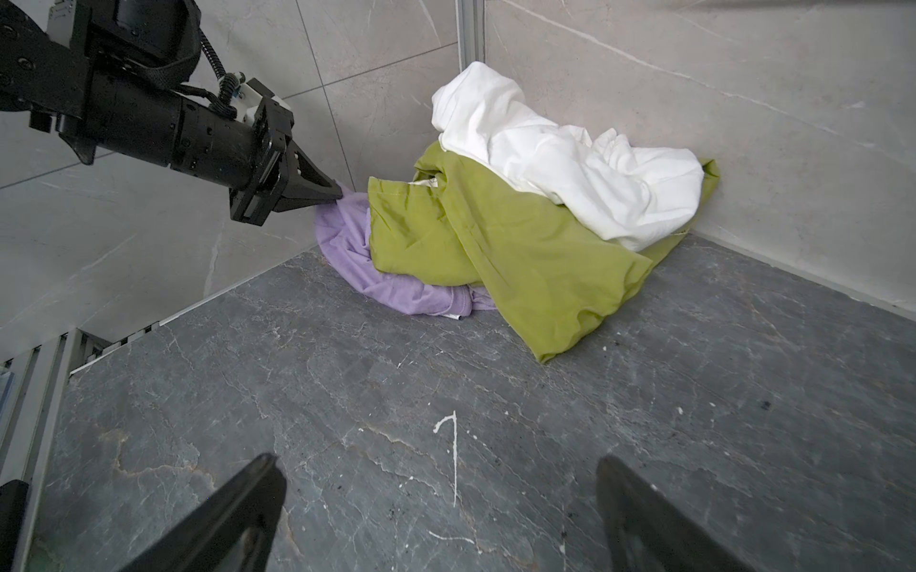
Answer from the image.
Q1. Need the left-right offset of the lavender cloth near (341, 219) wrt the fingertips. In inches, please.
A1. Roughly 4.3in left.

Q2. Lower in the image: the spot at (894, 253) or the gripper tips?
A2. In the image, the gripper tips appear lower than the spot at (894, 253).

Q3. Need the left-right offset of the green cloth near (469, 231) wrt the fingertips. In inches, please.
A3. Roughly 1.3in right.

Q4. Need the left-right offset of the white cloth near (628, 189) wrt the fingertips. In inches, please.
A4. Roughly 8.6in right.

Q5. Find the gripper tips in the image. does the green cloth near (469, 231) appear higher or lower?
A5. The green cloth near (469, 231) is higher in the image.

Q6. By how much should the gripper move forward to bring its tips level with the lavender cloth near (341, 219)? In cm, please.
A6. 30.9cm in the pointing direction.

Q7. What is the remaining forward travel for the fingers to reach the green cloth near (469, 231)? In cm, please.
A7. 24.4cm or so.

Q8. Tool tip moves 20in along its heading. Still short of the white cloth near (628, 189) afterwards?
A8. no

